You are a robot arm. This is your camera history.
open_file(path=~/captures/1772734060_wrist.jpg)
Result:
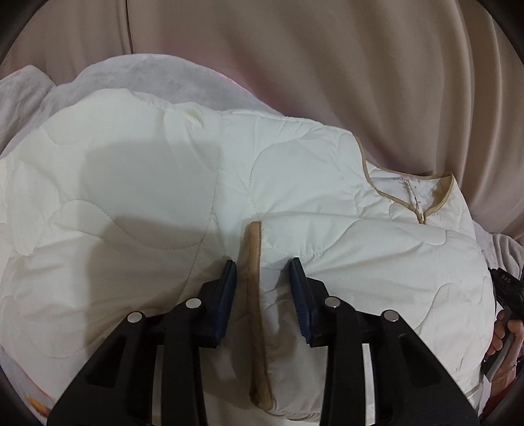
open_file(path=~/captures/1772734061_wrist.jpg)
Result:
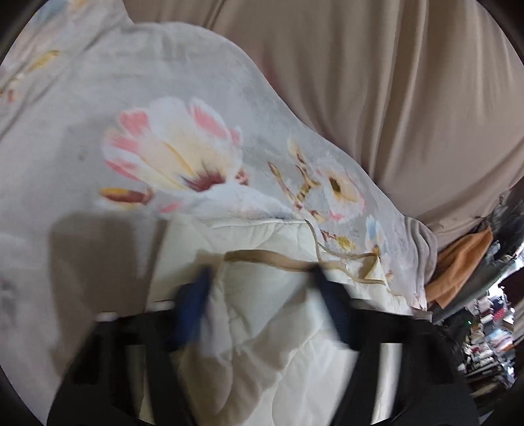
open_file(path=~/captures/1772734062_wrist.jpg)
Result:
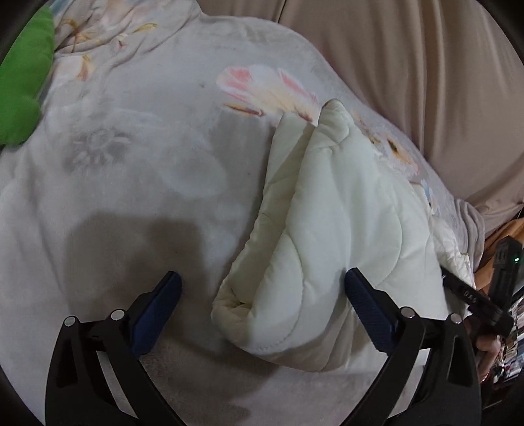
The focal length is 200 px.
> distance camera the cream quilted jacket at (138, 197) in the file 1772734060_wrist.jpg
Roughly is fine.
It's 9 cm away.
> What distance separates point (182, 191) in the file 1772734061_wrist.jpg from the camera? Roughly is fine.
20 cm, roughly.
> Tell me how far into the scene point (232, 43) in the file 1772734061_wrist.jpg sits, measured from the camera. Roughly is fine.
28 cm from the camera.
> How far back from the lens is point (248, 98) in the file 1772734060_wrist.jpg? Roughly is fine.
It's 20 cm away.
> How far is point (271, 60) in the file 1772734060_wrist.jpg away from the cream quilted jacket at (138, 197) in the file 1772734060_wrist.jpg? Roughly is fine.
Looks like 21 cm.
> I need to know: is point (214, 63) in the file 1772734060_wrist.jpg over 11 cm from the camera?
yes
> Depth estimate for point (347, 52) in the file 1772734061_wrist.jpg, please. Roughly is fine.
Estimated at 27 cm.
